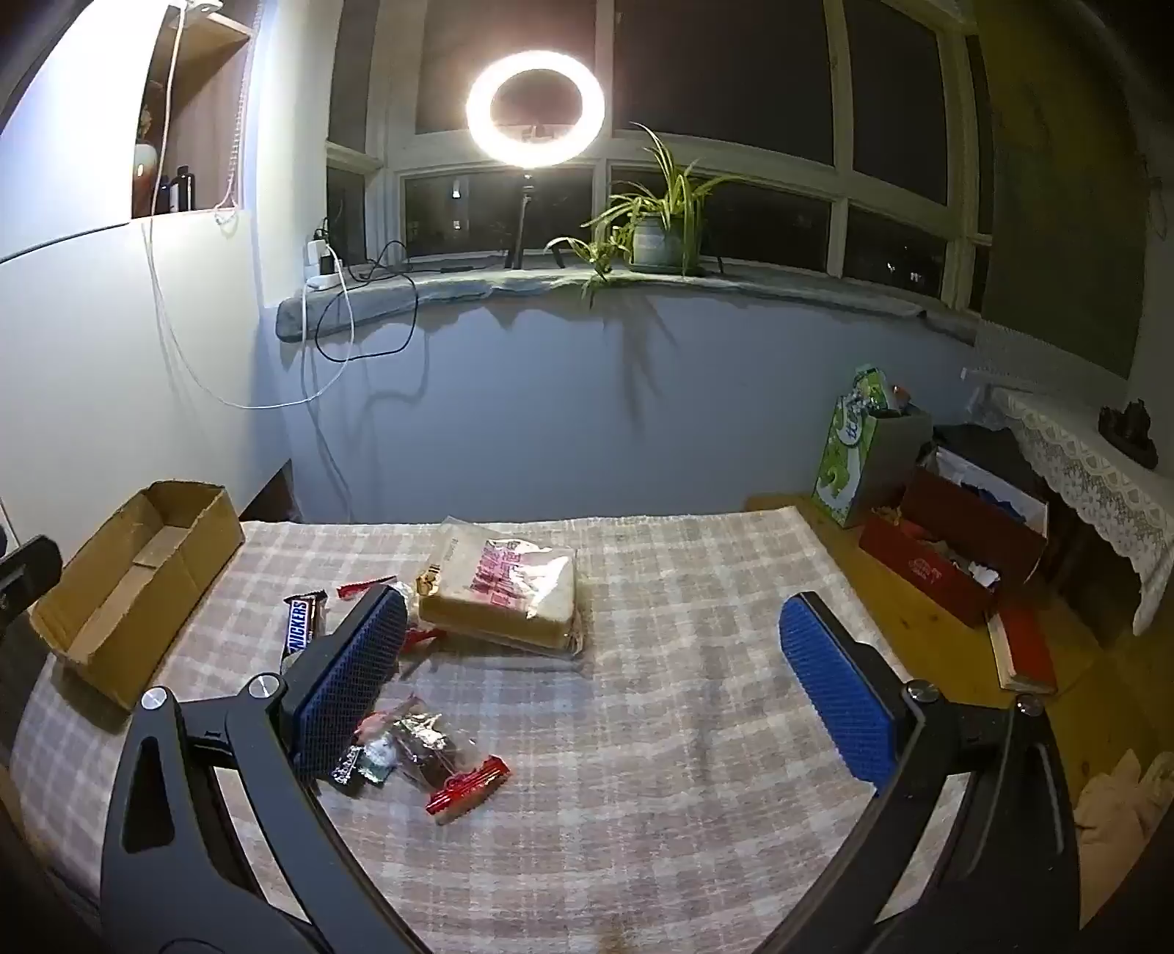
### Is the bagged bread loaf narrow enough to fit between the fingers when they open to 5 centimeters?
No.

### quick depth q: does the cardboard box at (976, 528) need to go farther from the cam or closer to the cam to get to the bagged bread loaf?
Closer.

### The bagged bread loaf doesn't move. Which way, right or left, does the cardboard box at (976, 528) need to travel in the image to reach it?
Left.

